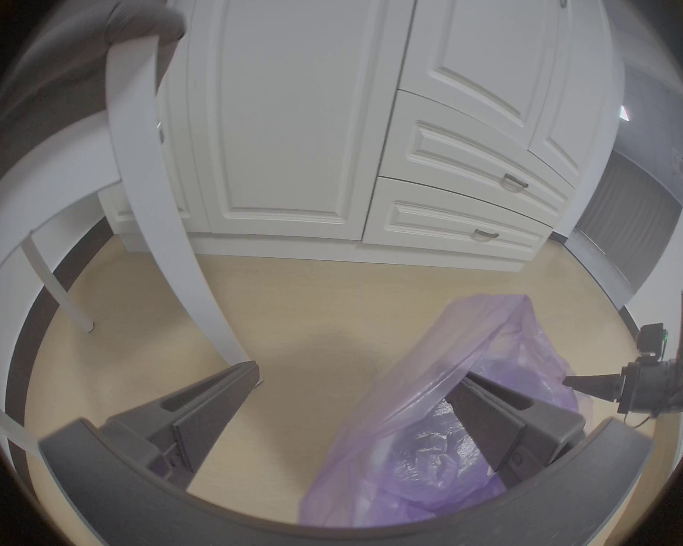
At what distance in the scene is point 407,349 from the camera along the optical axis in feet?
1.296

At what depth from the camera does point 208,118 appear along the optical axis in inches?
10.39

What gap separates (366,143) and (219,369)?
1.715ft

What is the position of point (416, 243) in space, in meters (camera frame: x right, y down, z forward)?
(0.215, -0.086, 0.527)

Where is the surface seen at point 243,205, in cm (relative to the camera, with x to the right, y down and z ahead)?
(-23.0, -15.8, 41.1)

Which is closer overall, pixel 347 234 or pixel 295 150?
pixel 295 150

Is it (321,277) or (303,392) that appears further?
(321,277)

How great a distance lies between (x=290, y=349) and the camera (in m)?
0.360

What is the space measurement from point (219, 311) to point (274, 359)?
22.5cm

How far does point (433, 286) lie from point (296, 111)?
0.565 metres

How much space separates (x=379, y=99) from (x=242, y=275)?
50.9 cm

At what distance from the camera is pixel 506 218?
0.475 metres

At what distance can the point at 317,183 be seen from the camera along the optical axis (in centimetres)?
39.4

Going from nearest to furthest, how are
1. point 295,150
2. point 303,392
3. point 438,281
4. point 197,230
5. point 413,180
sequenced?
point 303,392 < point 295,150 < point 413,180 < point 197,230 < point 438,281

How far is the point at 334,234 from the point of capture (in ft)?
1.616

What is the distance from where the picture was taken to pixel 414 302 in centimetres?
49.8

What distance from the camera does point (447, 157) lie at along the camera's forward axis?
0.357 meters

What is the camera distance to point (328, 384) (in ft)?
1.054

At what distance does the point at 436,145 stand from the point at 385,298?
38.4 cm

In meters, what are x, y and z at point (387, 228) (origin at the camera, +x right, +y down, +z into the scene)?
(0.121, -0.118, 0.489)

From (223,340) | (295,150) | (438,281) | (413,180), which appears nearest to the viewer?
(223,340)

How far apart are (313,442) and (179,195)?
1.918 feet
